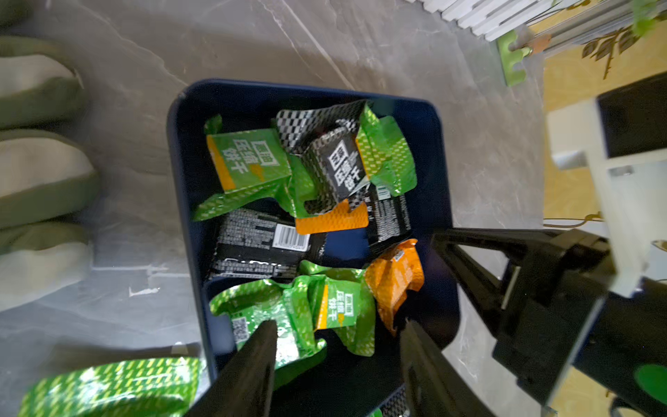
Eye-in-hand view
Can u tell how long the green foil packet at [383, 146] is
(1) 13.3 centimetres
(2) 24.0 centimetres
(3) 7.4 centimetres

3

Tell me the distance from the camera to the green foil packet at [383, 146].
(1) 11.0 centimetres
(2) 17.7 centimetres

2

